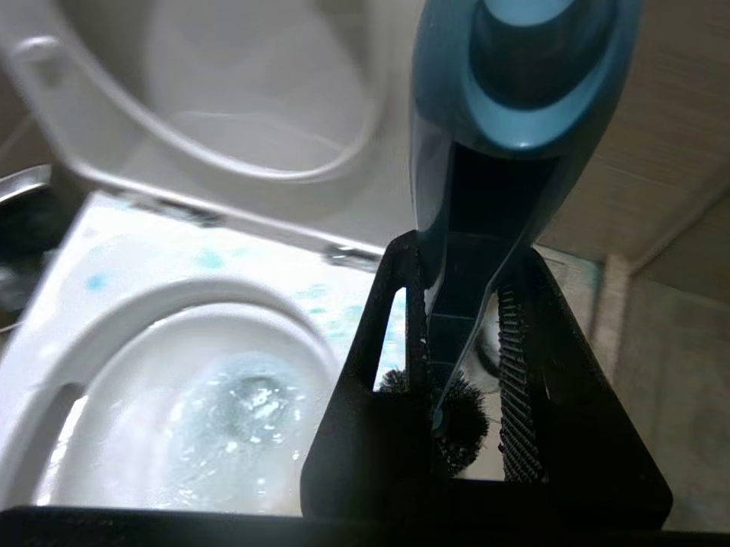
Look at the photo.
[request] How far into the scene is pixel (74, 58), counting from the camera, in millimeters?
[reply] 389 mm.
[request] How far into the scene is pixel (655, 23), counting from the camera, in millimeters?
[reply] 493 mm.
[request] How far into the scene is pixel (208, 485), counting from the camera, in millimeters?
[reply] 565 mm.
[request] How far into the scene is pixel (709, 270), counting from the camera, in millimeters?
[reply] 755 mm.
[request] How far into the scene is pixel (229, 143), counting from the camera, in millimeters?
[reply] 426 mm.
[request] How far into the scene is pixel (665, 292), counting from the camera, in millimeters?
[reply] 881 mm.
